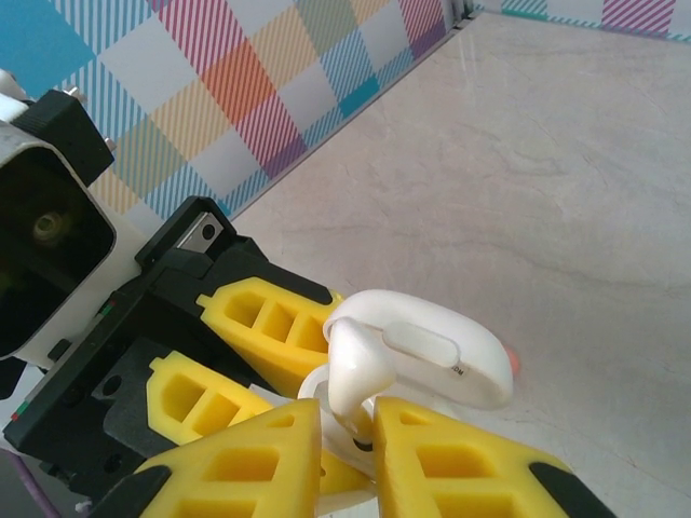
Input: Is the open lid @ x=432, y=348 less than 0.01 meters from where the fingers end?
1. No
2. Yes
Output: 1. No
